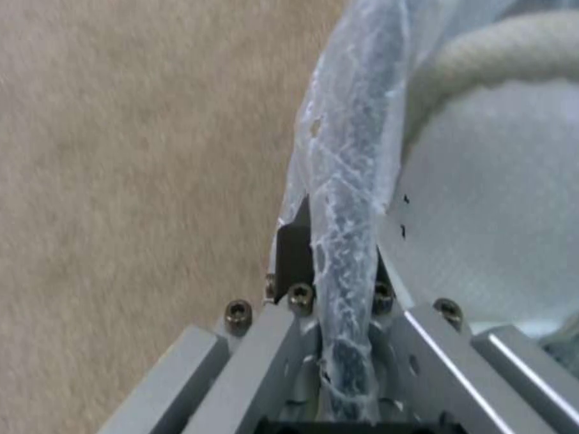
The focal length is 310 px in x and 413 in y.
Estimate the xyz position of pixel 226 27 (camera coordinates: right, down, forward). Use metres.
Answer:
(-0.089, -0.203, 0.443)

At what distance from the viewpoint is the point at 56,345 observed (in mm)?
339

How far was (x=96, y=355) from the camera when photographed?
0.337 metres

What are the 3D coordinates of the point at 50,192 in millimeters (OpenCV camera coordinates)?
(-297, -23, 383)

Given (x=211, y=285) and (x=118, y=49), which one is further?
(x=118, y=49)

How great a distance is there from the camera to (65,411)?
0.323m

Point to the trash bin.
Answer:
(348,200)

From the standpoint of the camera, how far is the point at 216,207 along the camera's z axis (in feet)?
1.241

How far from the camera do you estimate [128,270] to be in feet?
1.180

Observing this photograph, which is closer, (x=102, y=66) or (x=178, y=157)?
(x=178, y=157)

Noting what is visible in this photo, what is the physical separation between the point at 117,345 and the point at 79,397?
2.07 inches

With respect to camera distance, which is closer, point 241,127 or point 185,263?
point 185,263

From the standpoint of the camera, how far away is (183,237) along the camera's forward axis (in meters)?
0.369

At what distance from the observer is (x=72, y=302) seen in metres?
0.351

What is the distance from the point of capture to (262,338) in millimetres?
83

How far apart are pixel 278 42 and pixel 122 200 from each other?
0.855 feet

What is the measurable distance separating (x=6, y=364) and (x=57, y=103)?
0.816 ft

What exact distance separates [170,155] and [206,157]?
0.151ft
